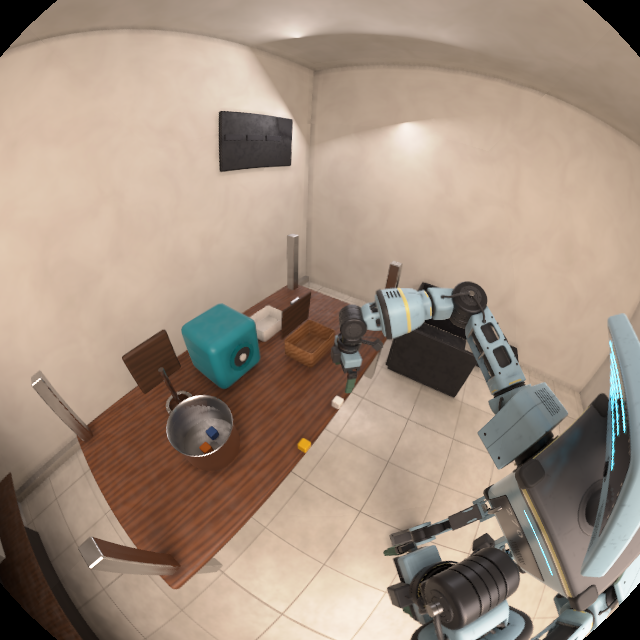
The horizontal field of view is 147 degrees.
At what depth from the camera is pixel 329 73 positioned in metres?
1.636

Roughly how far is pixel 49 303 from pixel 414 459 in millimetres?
2460

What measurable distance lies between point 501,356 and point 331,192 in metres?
2.433

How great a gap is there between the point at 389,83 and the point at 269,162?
1365 mm

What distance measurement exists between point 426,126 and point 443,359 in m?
1.959

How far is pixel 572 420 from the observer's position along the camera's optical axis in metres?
1.412

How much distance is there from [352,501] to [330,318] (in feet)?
3.485

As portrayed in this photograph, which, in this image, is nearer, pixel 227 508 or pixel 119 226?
pixel 227 508

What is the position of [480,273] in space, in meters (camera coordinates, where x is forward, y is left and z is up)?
(1.961, -1.491, 0.432)

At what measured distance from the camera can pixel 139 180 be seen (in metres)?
1.079

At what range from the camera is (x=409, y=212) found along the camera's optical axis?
208.1cm

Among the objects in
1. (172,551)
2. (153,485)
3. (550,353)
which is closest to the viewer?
(172,551)

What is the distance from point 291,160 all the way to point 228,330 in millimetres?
2092

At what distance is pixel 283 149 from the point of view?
193.7 centimetres

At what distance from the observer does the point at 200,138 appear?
50.30 inches

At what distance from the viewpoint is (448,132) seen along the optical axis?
1.486 meters

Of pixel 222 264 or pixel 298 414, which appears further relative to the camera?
pixel 222 264

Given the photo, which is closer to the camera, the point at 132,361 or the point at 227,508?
the point at 227,508

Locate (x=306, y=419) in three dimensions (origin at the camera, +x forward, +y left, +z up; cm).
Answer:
(78.8, 4.5, -33.3)

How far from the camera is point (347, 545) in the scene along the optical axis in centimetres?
94.2

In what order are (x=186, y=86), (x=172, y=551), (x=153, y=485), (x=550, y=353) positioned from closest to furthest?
(x=172, y=551), (x=153, y=485), (x=186, y=86), (x=550, y=353)

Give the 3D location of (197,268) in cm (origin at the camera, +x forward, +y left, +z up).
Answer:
(176.9, 96.1, 40.4)

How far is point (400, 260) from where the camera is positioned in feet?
7.810
